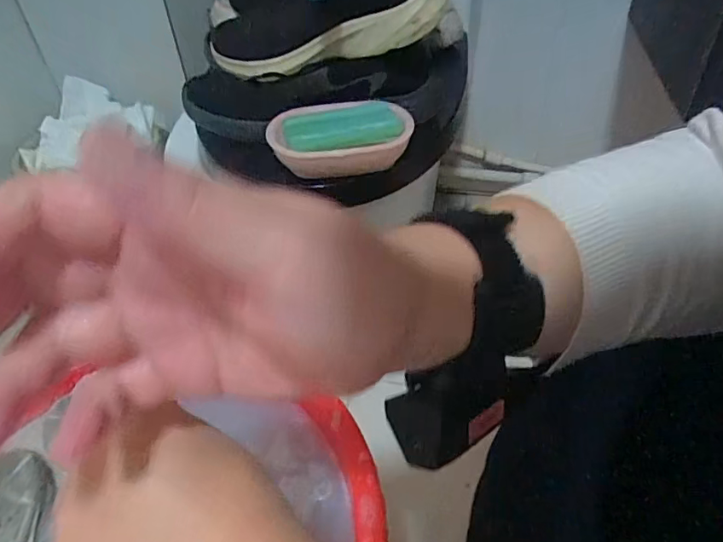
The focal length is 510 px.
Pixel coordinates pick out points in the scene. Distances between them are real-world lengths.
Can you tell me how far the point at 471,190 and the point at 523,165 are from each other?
5.24 inches

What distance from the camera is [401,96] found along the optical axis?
56.5 cm

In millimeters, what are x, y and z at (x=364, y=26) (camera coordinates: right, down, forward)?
(4, -240, 504)

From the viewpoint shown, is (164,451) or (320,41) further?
(320,41)

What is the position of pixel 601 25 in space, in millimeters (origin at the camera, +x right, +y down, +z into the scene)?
(675, -691, 1419)

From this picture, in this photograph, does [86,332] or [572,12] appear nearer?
[86,332]

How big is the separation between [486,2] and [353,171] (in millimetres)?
899

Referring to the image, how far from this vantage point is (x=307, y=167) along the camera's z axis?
1.675 feet

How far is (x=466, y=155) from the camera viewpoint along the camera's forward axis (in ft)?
3.927

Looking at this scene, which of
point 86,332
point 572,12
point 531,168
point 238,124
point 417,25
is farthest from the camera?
point 572,12

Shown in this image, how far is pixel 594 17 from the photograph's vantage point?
4.552ft

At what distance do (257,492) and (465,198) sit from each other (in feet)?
3.699

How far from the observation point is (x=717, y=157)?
0.242m

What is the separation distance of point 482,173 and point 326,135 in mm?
767

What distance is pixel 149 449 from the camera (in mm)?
199

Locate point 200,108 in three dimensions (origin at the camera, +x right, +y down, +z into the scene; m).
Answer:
(-0.172, -0.175, 0.554)

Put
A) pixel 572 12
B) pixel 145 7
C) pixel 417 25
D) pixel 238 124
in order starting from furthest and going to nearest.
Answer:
1. pixel 572 12
2. pixel 145 7
3. pixel 238 124
4. pixel 417 25

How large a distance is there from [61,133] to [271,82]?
0.561 metres

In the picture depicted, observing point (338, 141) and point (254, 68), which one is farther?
point (254, 68)

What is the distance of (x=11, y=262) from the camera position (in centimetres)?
13.9

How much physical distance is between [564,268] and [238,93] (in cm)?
42.9

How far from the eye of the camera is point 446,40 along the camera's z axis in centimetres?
73.4

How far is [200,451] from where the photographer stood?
20.4cm
